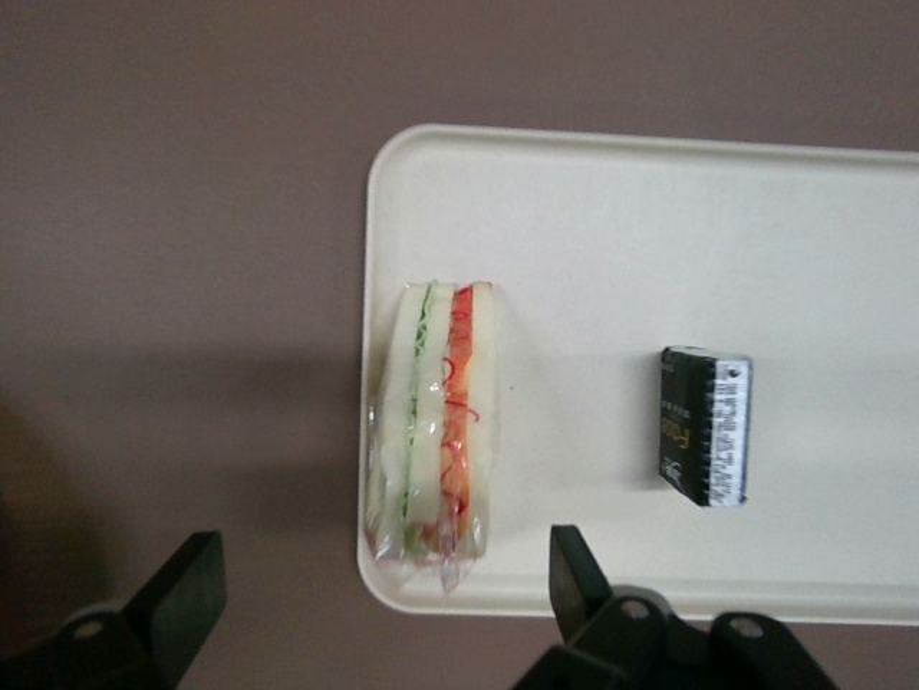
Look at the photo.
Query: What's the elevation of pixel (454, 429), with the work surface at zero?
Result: 67 millimetres
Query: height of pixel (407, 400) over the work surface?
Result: 58 millimetres
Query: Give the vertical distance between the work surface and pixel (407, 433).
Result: 66 millimetres
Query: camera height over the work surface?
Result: 311 millimetres
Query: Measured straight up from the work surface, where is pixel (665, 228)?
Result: 0 millimetres
